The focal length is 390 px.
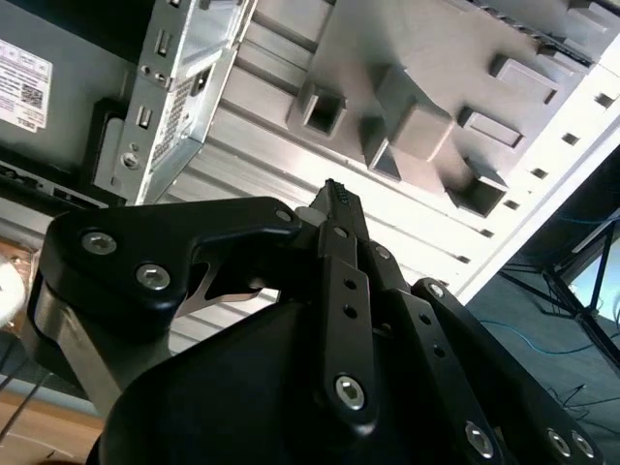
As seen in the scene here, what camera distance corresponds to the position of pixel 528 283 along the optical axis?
135.0 cm

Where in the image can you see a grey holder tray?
(426,92)

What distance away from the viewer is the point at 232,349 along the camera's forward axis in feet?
0.24

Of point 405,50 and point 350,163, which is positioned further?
point 350,163

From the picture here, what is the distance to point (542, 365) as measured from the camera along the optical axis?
1710 millimetres

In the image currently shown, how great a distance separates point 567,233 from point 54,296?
1507 mm

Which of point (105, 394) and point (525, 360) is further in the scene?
point (525, 360)

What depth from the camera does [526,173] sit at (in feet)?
1.24

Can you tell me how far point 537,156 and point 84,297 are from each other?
15.85 inches

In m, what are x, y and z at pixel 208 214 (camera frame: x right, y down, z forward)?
(-0.027, -0.004, 0.102)

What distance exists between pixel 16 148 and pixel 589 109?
0.44 m

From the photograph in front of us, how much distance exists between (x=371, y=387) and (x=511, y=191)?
379mm

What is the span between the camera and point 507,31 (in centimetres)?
30.6

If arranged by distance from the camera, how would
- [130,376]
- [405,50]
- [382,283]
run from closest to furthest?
1. [130,376]
2. [382,283]
3. [405,50]

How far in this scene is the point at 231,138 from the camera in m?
0.37

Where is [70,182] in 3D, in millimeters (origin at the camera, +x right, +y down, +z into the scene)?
(-137, -27, 219)

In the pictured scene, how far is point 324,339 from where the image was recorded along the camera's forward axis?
7.4 centimetres

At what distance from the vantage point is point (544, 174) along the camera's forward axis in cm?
37.8
